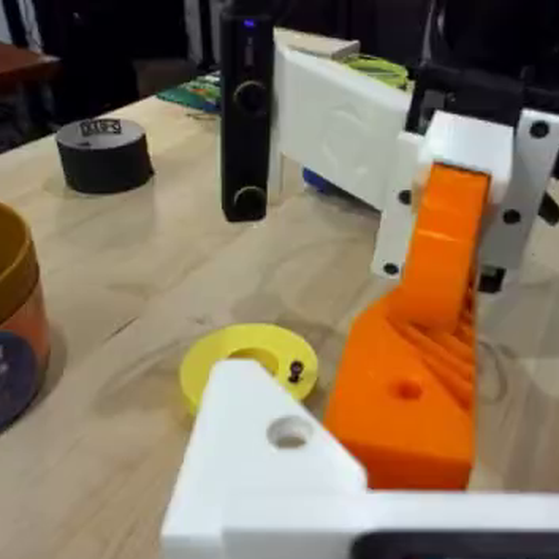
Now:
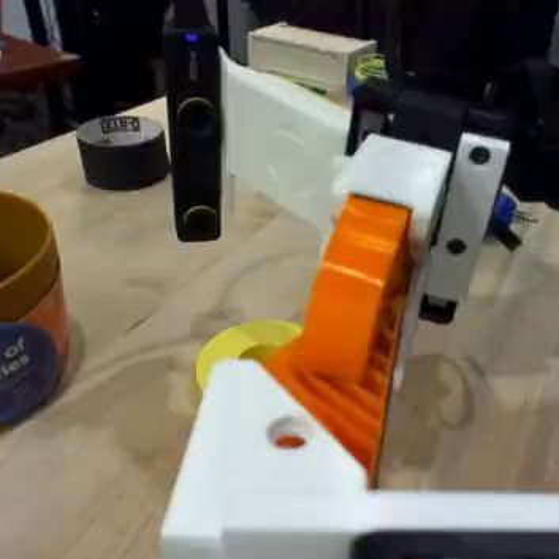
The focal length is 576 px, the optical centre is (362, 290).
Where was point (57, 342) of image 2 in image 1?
[37, 351]
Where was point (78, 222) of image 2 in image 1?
[57, 227]
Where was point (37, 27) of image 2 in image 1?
[16, 29]
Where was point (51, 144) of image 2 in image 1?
[30, 148]
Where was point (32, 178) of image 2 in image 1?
[10, 182]
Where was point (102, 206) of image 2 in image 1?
[81, 210]
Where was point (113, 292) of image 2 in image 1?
[94, 297]
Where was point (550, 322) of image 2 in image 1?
[535, 321]
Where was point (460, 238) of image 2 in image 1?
moved
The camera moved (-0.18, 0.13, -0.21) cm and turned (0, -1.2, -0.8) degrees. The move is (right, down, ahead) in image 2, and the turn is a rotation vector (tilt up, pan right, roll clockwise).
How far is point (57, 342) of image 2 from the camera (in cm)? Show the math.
Same point in image 1: (37, 351)
Lens distortion: small
Without the rotation = (37, 351) rotated by (0, 1.2, 0.8) degrees = (52, 346)
Shift in x = 52 - 57 = -5 px, too small to triangulate
Estimated depth ≈ 34.7 cm
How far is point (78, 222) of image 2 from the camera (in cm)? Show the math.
Same point in image 1: (57, 227)
Lens distortion: small
Without the rotation = (57, 227) rotated by (0, 1.2, 0.8) degrees = (73, 224)
Shift in x = 73 - 78 = -5 px, too small to triangulate
Estimated depth ≈ 52.8 cm
